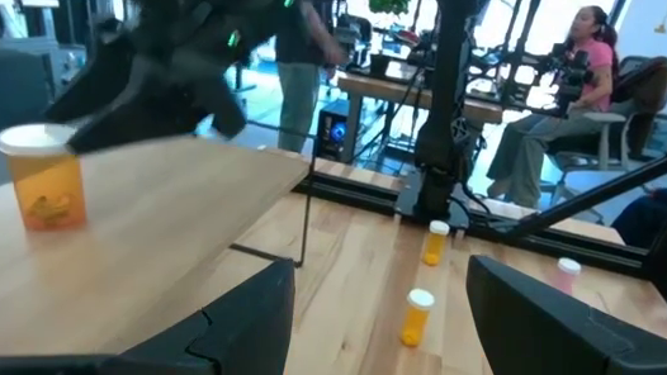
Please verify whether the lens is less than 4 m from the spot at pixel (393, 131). Yes.
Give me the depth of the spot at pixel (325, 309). 0.479 m.
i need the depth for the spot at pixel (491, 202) 0.809 m.
